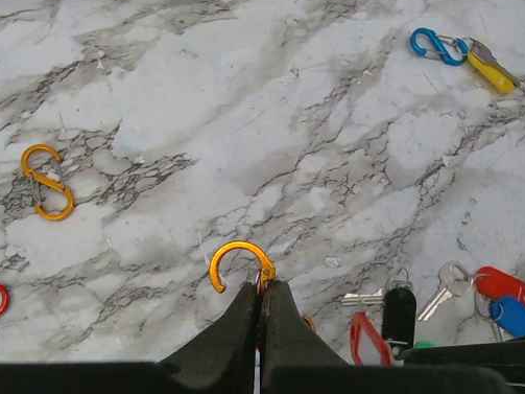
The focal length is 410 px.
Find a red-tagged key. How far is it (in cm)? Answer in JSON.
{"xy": [496, 284], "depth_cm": 29.4}
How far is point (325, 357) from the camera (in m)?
0.080
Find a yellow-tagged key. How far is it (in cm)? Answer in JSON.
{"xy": [480, 56], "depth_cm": 32.7}
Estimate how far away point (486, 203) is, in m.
0.311
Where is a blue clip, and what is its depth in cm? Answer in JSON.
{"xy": [436, 39], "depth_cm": 32.7}
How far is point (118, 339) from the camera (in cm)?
25.1
